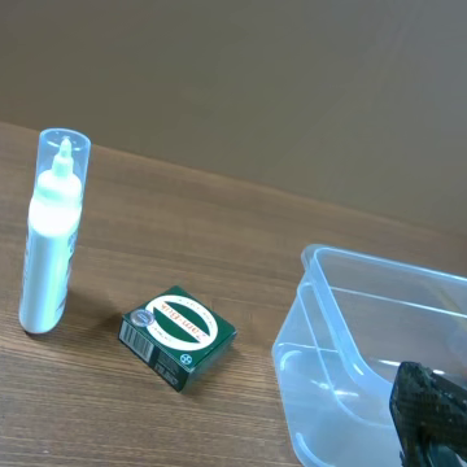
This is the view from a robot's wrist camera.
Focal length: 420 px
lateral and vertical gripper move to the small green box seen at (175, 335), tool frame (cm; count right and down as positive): -1.2, 12.2
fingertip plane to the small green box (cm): 16.5
